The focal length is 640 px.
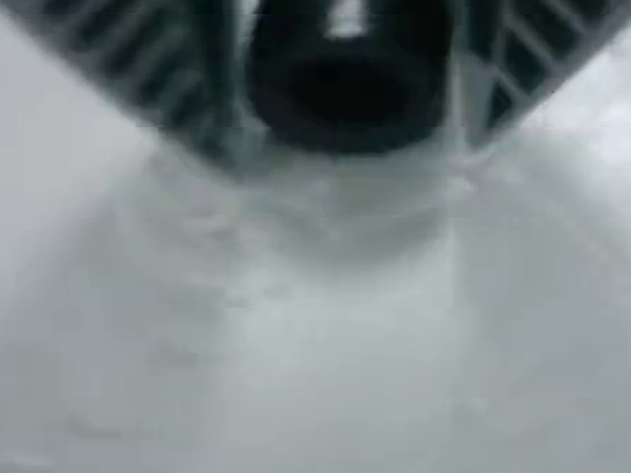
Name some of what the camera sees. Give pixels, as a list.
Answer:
- black sleeve (352, 81)

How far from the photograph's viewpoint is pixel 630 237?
12.0cm

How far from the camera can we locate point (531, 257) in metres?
0.124

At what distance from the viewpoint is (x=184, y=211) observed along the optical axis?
127 mm

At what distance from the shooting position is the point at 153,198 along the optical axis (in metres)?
0.126

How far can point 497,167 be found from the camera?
4.62 inches

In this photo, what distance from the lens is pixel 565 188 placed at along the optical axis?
4.64 inches
